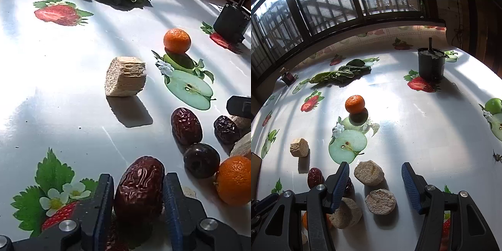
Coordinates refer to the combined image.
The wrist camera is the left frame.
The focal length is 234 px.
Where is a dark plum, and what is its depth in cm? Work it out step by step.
Pixel: (201, 160)
Edges: (184, 165), (220, 157)
Size in the image = sqrt((220 - 184)^2 + (165 - 157)^2) = 37 px
True size ≈ 2.6 cm
Distance from the camera = focal length * true size / size in the image = 234 * 2.6 / 37 = 16.4 cm
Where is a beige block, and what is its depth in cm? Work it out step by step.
Pixel: (125, 81)
Edges: (125, 56), (125, 97)
Size in the image = 97 - 56 = 41 px
True size ≈ 3.1 cm
Distance from the camera = focal length * true size / size in the image = 234 * 3.1 / 41 = 17.7 cm
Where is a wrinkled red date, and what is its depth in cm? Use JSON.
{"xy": [139, 188], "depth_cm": 11.4}
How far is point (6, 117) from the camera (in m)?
0.141
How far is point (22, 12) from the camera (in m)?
0.229
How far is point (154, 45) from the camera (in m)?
0.265
